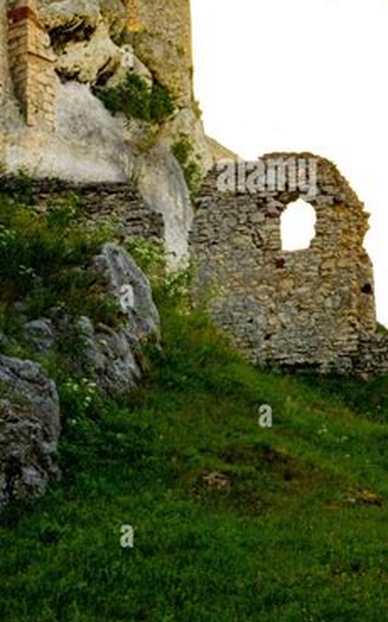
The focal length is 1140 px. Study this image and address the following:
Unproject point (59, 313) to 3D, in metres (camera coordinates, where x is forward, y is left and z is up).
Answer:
(15.41, 1.78, -0.03)

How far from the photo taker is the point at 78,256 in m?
16.6

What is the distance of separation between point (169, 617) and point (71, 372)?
5.27m

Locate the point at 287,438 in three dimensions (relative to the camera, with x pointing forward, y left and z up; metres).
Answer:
(15.80, -1.29, -1.74)

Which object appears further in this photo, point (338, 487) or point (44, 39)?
point (44, 39)

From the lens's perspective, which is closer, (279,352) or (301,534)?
(301,534)

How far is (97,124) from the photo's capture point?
29569mm

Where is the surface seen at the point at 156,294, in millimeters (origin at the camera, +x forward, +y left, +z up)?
(19463, 640, 277)

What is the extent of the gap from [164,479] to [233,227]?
10984 millimetres

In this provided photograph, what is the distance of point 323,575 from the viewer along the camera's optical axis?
36.1ft

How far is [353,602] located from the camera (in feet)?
34.0

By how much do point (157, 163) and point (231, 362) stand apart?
1411 centimetres

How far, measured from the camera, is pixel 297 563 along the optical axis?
11275 millimetres

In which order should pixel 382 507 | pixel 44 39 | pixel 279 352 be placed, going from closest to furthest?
pixel 382 507 → pixel 279 352 → pixel 44 39

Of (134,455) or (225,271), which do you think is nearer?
(134,455)

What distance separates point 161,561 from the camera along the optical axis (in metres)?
11.2

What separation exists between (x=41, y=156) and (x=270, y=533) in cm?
1675

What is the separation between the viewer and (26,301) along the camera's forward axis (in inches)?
610

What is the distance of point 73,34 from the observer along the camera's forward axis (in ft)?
94.6

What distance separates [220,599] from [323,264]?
1309cm

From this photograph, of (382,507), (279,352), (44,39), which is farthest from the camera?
(44,39)

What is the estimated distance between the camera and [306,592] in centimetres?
1059

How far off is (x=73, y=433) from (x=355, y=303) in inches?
399
